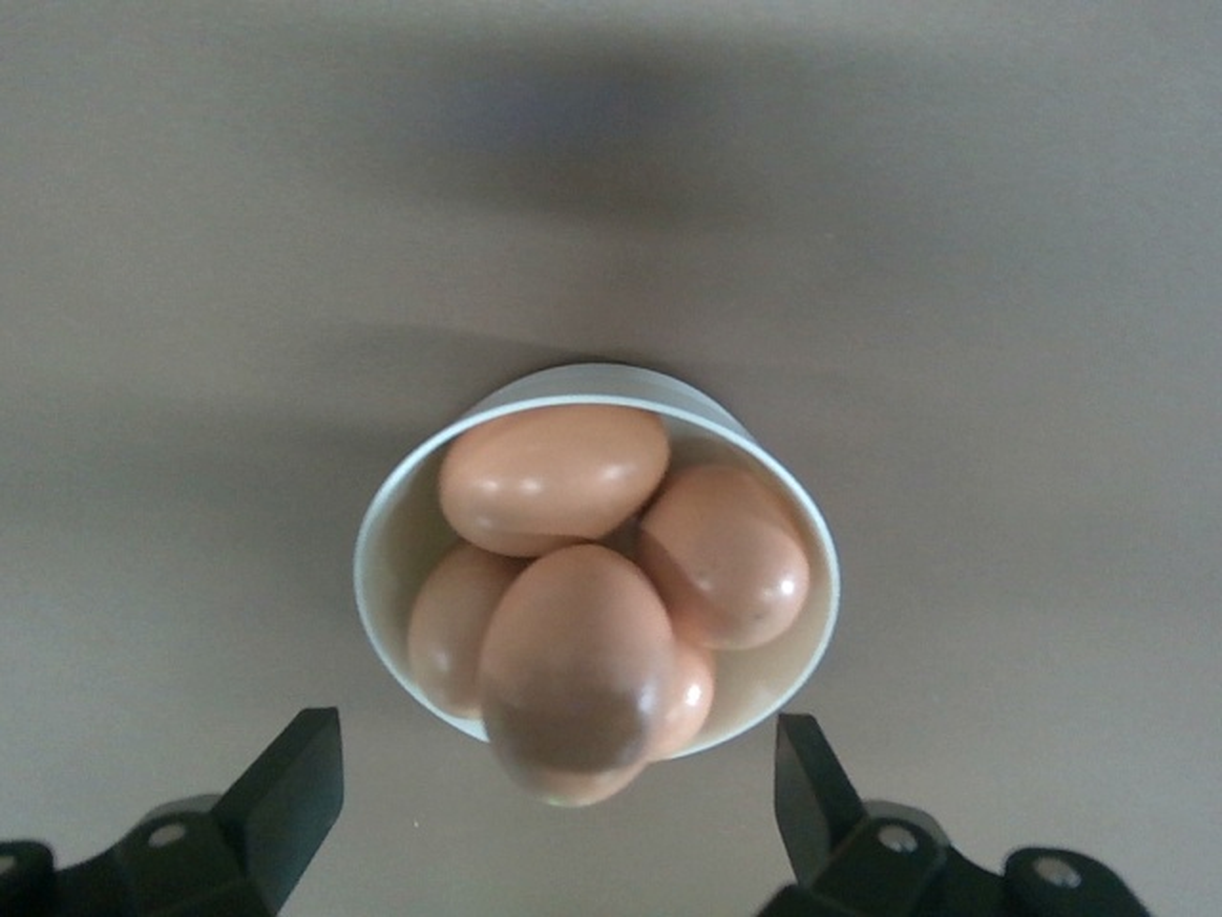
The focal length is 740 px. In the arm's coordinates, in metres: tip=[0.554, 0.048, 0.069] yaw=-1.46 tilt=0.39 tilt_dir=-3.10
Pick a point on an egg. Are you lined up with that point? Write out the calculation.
Egg: pixel (575, 667)
Spot straight below the gripper: (567, 730)
Error right in the image ~ 0.002 m
Error up in the image ~ 0.013 m
Image right, in the arm's axes = (cos(yaw), sin(yaw)) = (cos(-1.46), sin(-1.46)) = (0.111, -0.994)
Image up, in the arm's axes = (-sin(yaw), cos(yaw)) = (0.994, 0.111)
Move = error right * image right + error up * image up = 0.002 * (0.111, -0.994) + 0.013 * (0.994, 0.111) = (0.013, -0.001) m
Goal = tip + move = (0.554, 0.048) + (0.013, -0.001) = (0.567, 0.047) m
Distance to move = sqrt(0.013**2 + (-0.001)**2) = 0.013 m
Lined up (within 0.02 m)? 0.013 < 0.02, so yes
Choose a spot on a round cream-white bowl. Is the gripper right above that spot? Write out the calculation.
Round cream-white bowl: pixel (390, 556)
Spot straight below the gripper: (567, 730)
Error right in the image ~ -0.047 m
Error up in the image ~ 0.018 m
Image right, in the arm's axes = (cos(yaw), sin(yaw)) = (cos(-1.46), sin(-1.46)) = (0.111, -0.994)
Image up, in the arm's axes = (-sin(yaw), cos(yaw)) = (0.994, 0.111)
Move = error right * image right + error up * image up = -0.047 * (0.111, -0.994) + 0.018 * (0.994, 0.111) = (0.013, 0.049) m
Goal = tip + move = (0.554, 0.048) + (0.013, 0.049) = (0.567, 0.097) m
Distance to move = sqrt(0.013**2 + 0.049**2) = 0.051 m
Lined up (within 0.02 m)? 0.051 >= 0.02, so no
